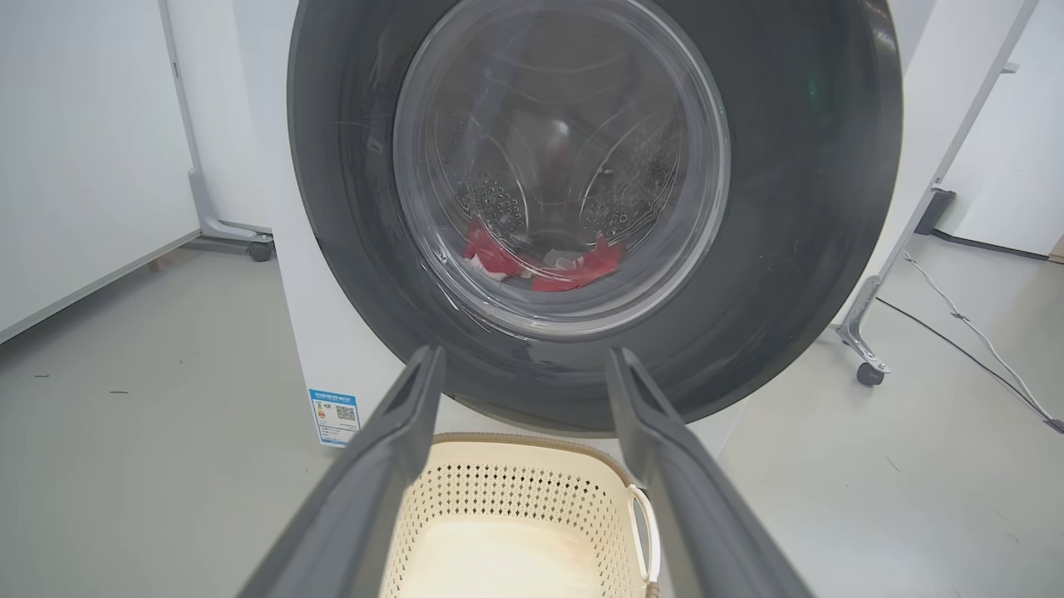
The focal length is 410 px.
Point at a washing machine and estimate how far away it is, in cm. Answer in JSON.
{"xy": [578, 177], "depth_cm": 43.0}
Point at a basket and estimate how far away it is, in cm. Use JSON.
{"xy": [515, 524], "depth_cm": 52.8}
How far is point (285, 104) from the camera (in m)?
0.337
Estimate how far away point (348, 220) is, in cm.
37.8
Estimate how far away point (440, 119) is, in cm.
39.0
